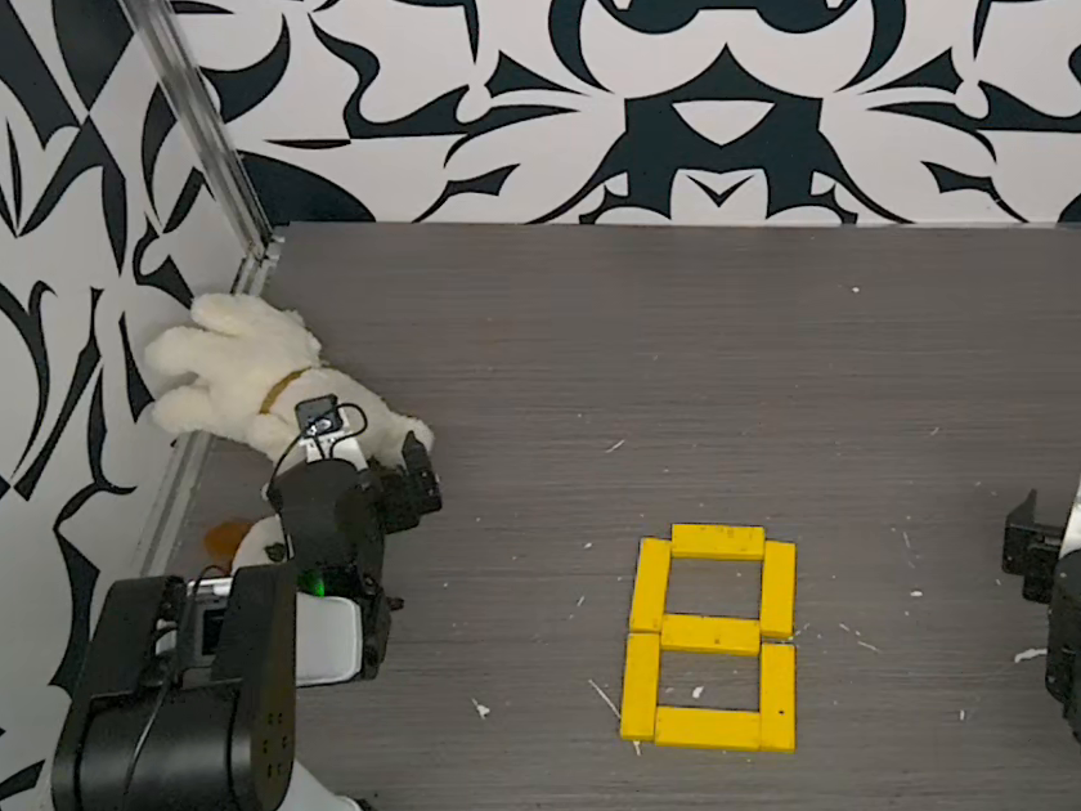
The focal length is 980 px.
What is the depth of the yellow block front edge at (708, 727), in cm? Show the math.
Real size ≈ 9.2 cm
Edges: (655, 727), (762, 727)
Size in pixels = 762 - 655 = 107 px
Distance from the camera = focal length × real size / size in pixels = 980 × 9.2 / 107 = 84.3 cm
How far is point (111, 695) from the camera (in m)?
0.466
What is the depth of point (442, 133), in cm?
117.4
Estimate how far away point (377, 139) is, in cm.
115.4
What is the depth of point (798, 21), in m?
1.049
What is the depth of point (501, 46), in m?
1.073
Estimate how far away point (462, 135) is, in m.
1.167
